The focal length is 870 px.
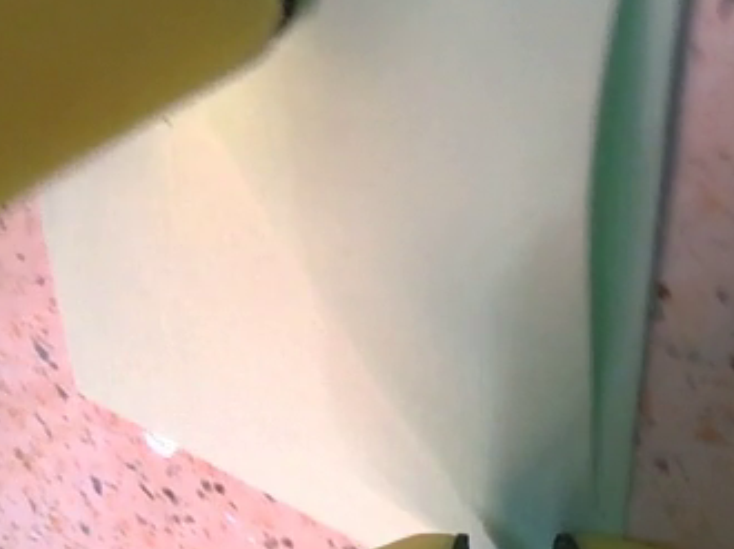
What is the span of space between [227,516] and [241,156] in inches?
2.29

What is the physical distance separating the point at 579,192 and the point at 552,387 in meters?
0.020

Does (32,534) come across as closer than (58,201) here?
No

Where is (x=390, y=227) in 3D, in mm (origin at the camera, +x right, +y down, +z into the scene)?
(3, -5, 90)

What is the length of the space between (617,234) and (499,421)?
0.086 ft

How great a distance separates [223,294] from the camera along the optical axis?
0.371 feet

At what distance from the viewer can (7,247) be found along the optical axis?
0.479 ft

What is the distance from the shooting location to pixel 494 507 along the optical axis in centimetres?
9.5

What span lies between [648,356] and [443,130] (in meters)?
0.028

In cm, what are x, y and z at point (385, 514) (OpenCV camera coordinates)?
(0.3, 2.9, 10.8)

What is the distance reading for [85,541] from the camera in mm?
169

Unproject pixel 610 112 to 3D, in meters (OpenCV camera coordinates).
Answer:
(0.020, -0.013, 0.069)

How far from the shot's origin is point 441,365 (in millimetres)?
92

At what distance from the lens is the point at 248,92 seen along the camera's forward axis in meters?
0.097

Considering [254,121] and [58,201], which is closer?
[254,121]

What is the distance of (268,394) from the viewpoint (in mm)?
115

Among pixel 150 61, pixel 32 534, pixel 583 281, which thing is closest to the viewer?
pixel 150 61

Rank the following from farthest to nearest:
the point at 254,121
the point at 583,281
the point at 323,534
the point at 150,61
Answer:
the point at 323,534
the point at 254,121
the point at 583,281
the point at 150,61

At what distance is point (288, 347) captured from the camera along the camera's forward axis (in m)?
0.109

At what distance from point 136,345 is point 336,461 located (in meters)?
0.038

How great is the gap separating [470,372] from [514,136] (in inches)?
1.04

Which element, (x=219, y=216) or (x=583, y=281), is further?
(x=219, y=216)

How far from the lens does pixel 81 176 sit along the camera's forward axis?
12.5 centimetres
